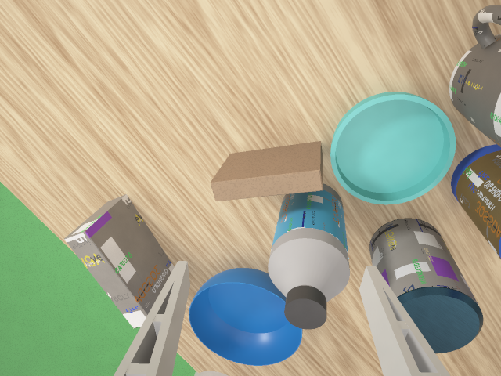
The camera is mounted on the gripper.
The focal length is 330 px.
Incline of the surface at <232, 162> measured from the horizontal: 90°
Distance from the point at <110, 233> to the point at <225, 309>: 0.191 m
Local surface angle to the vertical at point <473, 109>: 2°
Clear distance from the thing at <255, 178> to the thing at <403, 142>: 0.008 m
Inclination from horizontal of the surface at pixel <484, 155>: 90°
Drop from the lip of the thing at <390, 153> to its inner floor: 0.015 m
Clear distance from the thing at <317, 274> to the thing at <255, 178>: 0.024 m
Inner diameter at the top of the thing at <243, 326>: 0.141 m
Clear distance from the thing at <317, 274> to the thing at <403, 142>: 0.014 m
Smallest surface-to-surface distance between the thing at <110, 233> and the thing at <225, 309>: 0.029 m
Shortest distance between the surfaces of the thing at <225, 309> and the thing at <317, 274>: 0.061 m
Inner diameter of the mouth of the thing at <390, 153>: 0.098 m
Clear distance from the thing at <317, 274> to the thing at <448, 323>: 0.038 m
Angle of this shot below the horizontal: 61°
